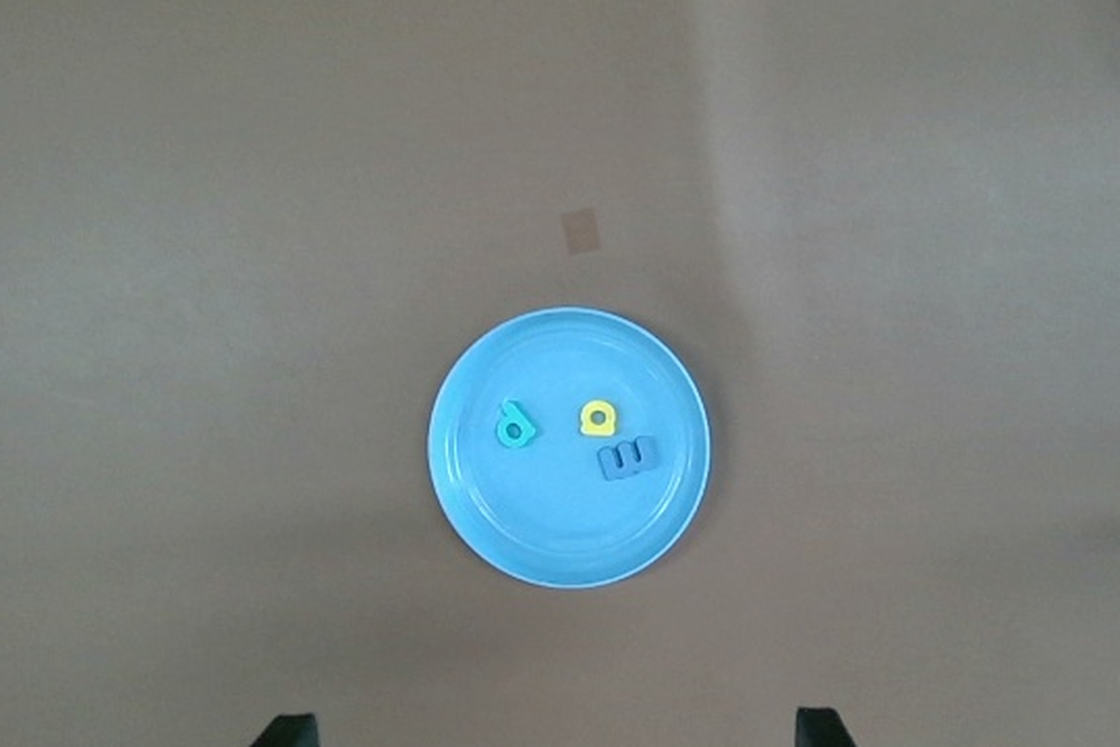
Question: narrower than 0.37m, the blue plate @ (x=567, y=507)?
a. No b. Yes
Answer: b.

